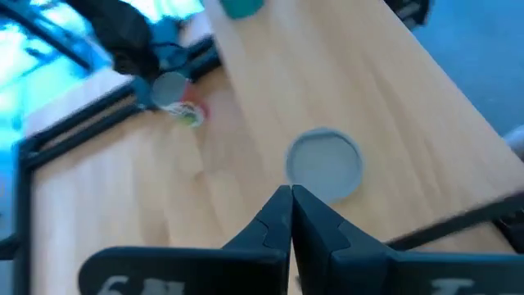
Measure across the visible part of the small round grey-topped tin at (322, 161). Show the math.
Actual span ≈ 6.9 cm
Edges: (291, 144), (360, 182)
Span in the image = √((360 - 291)² + (182 - 144)²) = 79 px
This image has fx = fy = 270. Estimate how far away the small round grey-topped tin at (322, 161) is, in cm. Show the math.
Depth = focal length · actual span / span in the image = 270 · 6.9 / 79 = 23.6 cm
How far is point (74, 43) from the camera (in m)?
2.131
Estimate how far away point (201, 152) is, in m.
0.476
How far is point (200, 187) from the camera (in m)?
0.452
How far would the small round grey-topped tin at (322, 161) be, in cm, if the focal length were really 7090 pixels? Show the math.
Depth = focal length · actual span / span in the image = 7090 · 6.9 / 79 = 619.3 cm
